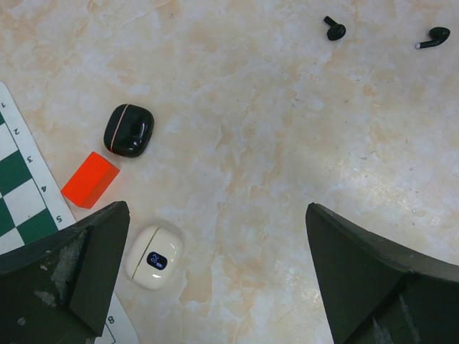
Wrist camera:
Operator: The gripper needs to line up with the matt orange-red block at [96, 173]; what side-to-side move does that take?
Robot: left by 0.112 m
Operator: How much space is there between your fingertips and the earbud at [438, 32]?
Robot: 0.329 m
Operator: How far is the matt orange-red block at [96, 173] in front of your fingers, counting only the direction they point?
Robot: 0.107 m
